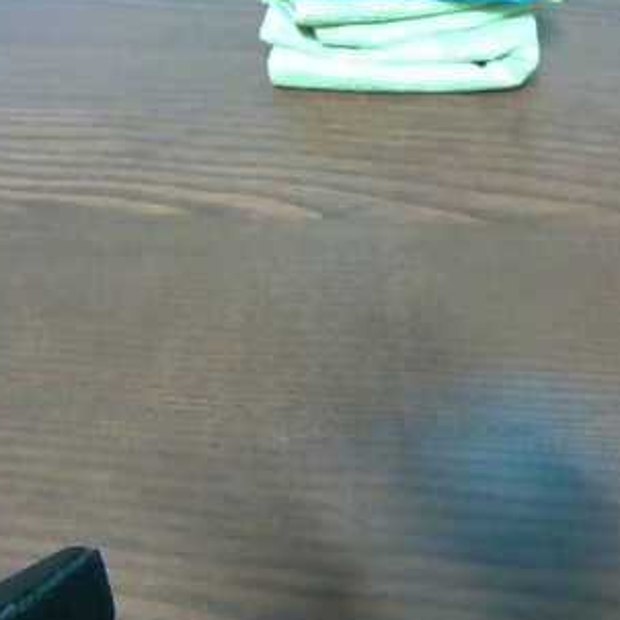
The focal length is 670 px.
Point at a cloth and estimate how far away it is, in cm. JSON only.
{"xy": [448, 62], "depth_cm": 35.6}
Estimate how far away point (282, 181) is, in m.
0.32
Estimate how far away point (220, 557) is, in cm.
20.7
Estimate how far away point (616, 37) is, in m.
0.41
